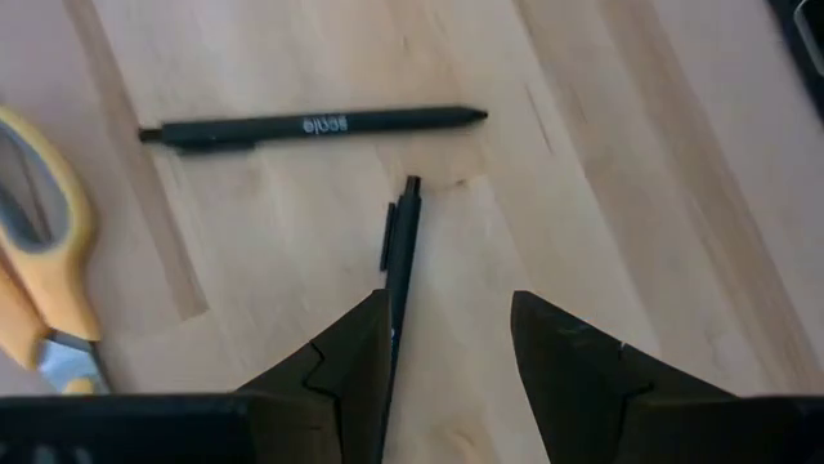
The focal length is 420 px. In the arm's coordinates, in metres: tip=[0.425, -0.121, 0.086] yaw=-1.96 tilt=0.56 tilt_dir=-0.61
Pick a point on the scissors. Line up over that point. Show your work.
Scissors: pixel (49, 330)
Going straight down, the gripper lands at: (418, 312)
Error right in the picture ≈ -0.140 m
Error up in the picture ≈ -0.008 m
Picture right, in the arm's axes = (cos(yaw), sin(yaw)) = (cos(-1.96), sin(-1.96)) = (-0.379, -0.925)
Picture up, in the arm's axes = (-sin(yaw), cos(yaw)) = (0.925, -0.379)
Move = error right × picture right + error up × picture up = -0.140 × (-0.379, -0.925) + (-0.008) × (0.925, -0.379) = (0.046, 0.133) m
Goal = tip + move = (0.425, -0.121) + (0.046, 0.133) = (0.471, 0.012) m
Length of the move = √(0.046² + 0.133²) = 0.141 m
Already lined up (within 0.02 m)? 0.141 ≥ 0.02, so no
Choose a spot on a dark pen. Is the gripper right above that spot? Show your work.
Dark pen: pixel (215, 134)
Going straight down, the gripper lands at: (418, 312)
Error right in the picture ≈ -0.084 m
Error up in the picture ≈ 0.069 m
Picture right, in the arm's axes = (cos(yaw), sin(yaw)) = (cos(-1.96), sin(-1.96)) = (-0.379, -0.925)
Picture up, in the arm's axes = (-sin(yaw), cos(yaw)) = (0.925, -0.379)
Move = error right × picture right + error up × picture up = -0.084 × (-0.379, -0.925) + 0.069 × (0.925, -0.379) = (0.096, 0.052) m
Goal = tip + move = (0.425, -0.121) + (0.096, 0.052) = (0.521, -0.069) m
Length of the move = √(0.096² + 0.052²) = 0.109 m
Lined up (within 0.02 m)? 0.109 ≥ 0.02, so no
